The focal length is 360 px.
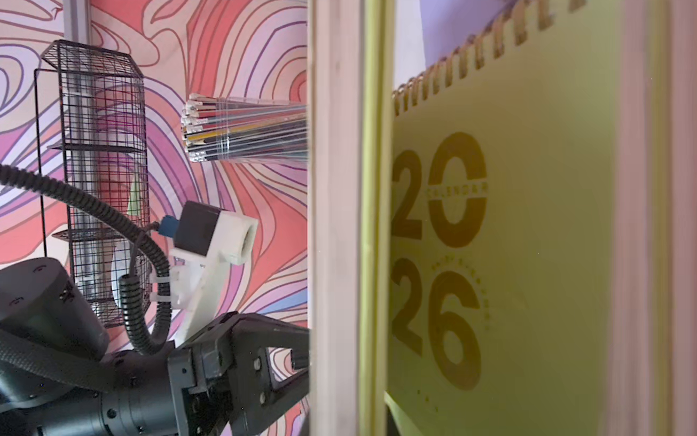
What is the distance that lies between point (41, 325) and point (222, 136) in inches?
12.30

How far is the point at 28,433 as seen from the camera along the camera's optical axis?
0.238 meters

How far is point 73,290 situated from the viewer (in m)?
0.223

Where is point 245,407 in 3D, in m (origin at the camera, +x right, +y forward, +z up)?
(-0.069, 0.240, -0.118)

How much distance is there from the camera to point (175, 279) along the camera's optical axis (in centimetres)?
25.3

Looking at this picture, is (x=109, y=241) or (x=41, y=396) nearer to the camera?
(x=41, y=396)

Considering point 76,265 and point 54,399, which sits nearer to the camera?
point 54,399

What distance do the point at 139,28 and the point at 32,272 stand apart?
21.56 inches

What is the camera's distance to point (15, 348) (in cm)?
19.9

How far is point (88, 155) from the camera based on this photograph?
0.587 metres

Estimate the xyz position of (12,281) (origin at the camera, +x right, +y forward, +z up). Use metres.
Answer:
(-0.203, 0.218, -0.036)

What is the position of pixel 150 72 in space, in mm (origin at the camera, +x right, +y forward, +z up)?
(-348, 634, 238)

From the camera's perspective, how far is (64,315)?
8.43 inches

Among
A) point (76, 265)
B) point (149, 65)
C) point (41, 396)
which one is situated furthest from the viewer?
point (149, 65)

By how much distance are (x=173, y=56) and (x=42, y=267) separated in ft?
1.718

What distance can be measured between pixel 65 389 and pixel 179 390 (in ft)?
0.247

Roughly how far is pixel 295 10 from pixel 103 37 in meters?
0.334

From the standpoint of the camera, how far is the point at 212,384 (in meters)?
0.220

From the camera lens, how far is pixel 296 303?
73.9 cm

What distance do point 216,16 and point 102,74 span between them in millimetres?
214

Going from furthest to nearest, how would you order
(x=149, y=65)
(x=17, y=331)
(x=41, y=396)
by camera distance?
1. (x=149, y=65)
2. (x=41, y=396)
3. (x=17, y=331)

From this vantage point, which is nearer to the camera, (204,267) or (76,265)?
(204,267)

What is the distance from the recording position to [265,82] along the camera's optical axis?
2.261 ft
